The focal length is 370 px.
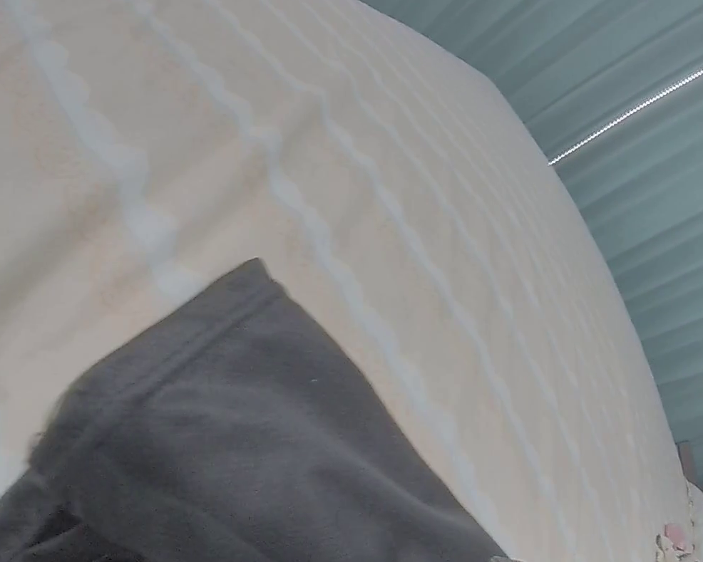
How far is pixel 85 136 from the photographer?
126 millimetres

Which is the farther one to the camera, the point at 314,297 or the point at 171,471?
the point at 314,297

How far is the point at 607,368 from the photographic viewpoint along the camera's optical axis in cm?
48.0

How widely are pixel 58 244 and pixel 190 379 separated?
0.064m

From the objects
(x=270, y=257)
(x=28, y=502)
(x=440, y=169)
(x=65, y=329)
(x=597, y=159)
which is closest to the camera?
(x=28, y=502)

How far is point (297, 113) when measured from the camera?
227mm

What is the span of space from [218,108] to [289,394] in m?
0.153

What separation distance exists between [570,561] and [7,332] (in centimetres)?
35.2

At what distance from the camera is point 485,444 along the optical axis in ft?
0.623

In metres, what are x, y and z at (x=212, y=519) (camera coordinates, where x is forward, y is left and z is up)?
(0.076, 0.035, -0.059)

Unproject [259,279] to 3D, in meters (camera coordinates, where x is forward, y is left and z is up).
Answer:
(0.125, 0.031, 0.001)

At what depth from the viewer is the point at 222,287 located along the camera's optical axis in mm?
115

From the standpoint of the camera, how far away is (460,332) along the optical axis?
22.4cm

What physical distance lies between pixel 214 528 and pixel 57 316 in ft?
0.252

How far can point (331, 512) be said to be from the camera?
0.316ft

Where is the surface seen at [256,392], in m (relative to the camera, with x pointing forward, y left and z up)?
(0.103, 0.028, -0.032)

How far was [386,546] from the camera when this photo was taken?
102mm

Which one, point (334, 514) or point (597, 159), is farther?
point (597, 159)

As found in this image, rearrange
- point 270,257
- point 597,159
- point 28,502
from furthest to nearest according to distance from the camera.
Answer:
point 597,159 → point 270,257 → point 28,502

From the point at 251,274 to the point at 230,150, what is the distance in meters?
0.080

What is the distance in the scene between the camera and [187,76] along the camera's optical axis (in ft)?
0.602

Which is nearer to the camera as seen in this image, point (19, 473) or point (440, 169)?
point (19, 473)

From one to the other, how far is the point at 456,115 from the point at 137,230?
1.581 feet
